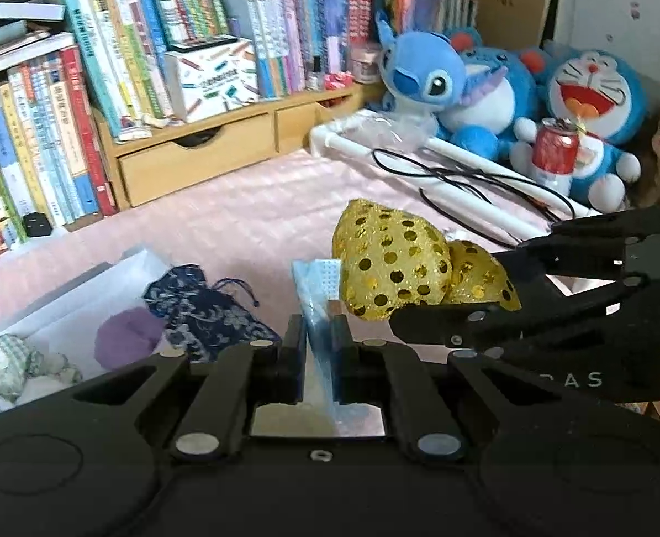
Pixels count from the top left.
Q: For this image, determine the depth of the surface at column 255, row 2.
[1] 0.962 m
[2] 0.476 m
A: 2
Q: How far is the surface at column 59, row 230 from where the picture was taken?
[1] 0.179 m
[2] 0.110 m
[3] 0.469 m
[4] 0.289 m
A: 3
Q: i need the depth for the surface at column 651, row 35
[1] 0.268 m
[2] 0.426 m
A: 2
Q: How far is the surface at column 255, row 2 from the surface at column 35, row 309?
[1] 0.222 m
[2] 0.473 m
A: 2
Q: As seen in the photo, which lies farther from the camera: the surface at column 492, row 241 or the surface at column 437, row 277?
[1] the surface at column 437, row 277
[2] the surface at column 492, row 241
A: 2
